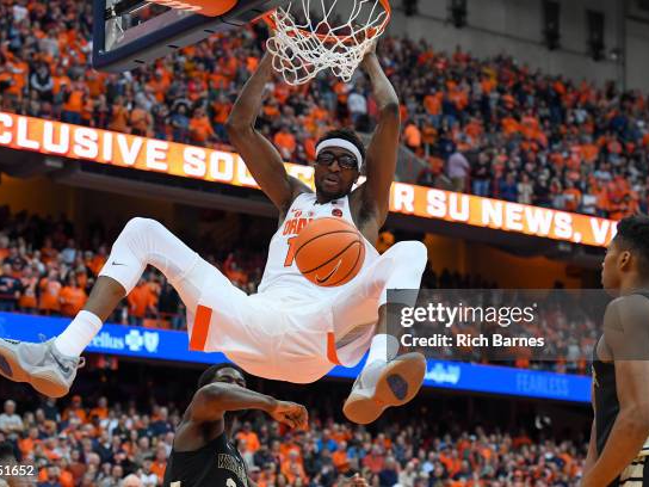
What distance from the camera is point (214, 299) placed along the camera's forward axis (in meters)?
6.67

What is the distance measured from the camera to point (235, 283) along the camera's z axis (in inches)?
839

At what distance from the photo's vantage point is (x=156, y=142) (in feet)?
67.0

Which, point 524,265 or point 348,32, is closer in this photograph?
point 348,32

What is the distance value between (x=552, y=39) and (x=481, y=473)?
58.1 ft

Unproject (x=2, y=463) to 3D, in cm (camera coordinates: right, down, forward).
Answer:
(-173, 118, 694)

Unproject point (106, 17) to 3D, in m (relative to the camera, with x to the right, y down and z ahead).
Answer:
(-1.33, -1.38, 7.91)

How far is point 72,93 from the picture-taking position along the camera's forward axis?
20.4 metres

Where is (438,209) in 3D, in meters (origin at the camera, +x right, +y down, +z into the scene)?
(2.05, -0.61, 23.26)

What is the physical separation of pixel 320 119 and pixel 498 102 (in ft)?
22.2

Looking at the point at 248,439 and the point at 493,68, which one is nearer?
the point at 248,439

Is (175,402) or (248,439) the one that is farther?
(175,402)

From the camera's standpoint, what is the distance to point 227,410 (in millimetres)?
6737

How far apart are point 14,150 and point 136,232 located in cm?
1418

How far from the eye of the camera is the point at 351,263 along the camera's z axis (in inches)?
259

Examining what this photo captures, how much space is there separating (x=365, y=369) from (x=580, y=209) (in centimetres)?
2043

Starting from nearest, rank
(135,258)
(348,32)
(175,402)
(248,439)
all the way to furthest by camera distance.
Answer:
(135,258) → (348,32) → (248,439) → (175,402)

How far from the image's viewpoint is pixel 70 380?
20.2 ft

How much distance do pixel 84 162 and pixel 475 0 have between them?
53.3 feet

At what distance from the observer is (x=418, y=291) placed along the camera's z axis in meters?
6.22

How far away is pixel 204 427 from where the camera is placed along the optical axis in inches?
272

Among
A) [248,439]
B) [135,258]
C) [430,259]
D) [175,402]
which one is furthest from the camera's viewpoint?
[430,259]

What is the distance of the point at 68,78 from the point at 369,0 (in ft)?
42.9
